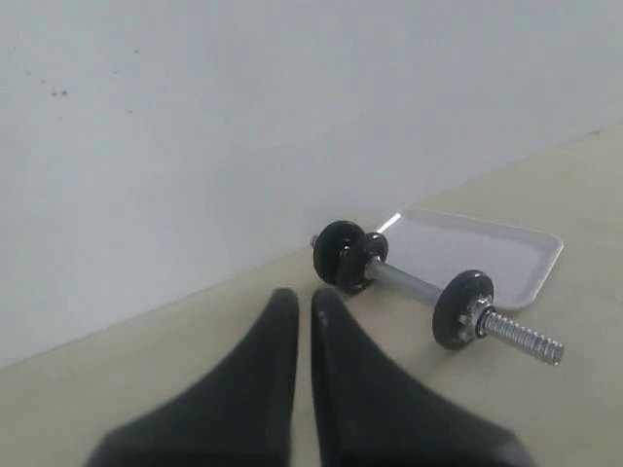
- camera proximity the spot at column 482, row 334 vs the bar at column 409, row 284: spot at column 482, row 334
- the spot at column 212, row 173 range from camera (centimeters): 64.5
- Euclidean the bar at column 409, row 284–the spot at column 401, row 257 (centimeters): 12.8
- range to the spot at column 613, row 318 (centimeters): 51.4
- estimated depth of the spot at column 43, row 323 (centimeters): 60.7
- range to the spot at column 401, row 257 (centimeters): 68.3
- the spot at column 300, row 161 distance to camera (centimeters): 70.5
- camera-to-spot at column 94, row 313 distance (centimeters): 63.2
